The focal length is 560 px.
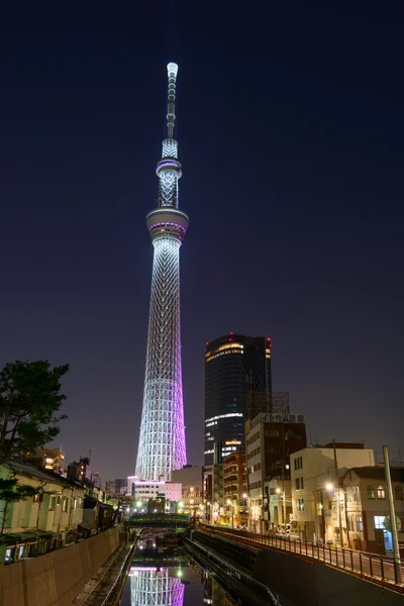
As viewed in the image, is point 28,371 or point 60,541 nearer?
point 28,371

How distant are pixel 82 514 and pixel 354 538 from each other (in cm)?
2743

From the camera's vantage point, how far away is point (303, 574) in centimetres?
2919

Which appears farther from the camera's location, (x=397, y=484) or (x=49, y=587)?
(x=397, y=484)

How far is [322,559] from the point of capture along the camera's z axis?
29.2m

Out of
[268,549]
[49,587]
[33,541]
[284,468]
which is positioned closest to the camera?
[49,587]

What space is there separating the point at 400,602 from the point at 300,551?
14.2 meters

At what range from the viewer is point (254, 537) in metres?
49.3

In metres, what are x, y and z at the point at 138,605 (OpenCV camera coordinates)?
(-4.23, 20.25, 37.16)

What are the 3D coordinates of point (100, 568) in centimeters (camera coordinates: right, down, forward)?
(-795, 2076, 4347)

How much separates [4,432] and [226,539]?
39.2m

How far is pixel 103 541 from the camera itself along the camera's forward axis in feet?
159

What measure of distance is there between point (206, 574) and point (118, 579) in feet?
49.2

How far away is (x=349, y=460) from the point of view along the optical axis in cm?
5472

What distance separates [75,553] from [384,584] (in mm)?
16342

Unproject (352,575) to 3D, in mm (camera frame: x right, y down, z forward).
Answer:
(6227, 11225, 22891)

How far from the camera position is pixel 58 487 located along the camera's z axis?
130 ft

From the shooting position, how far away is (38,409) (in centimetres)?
2367

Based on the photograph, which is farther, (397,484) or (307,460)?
(307,460)

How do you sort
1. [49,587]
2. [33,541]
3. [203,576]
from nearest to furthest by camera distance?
[49,587] < [33,541] < [203,576]

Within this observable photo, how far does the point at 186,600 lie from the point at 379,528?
14.6 metres

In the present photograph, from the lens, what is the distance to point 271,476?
7262 centimetres

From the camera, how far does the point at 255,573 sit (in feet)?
136
